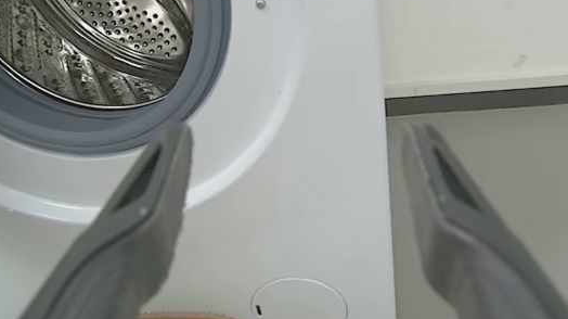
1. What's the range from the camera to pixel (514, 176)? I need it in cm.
Somewhere near 95 cm.
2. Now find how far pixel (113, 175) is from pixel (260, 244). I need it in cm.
My estimate is 18 cm.
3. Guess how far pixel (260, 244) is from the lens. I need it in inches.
24 in or so.
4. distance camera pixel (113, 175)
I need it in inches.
Its depth is about 23 in.
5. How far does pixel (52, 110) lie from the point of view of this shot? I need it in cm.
It's about 61 cm away.
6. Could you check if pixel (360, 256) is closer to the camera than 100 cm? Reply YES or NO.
YES
